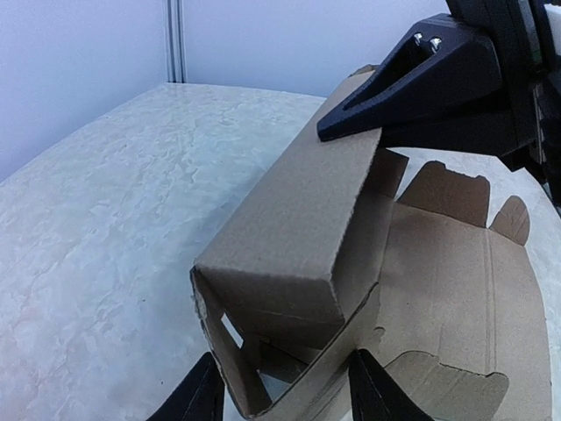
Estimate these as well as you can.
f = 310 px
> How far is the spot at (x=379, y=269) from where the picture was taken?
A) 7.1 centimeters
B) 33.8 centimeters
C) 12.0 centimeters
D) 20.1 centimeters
D)
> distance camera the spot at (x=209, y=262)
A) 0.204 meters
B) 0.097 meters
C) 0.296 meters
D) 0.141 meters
B)
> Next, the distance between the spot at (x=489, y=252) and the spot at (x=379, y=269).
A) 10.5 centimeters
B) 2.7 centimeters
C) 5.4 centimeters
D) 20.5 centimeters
A)
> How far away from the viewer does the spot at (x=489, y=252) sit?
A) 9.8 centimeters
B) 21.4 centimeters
B)
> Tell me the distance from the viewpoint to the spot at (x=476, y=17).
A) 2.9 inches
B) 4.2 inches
A)
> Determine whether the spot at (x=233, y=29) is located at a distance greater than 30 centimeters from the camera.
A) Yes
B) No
A)
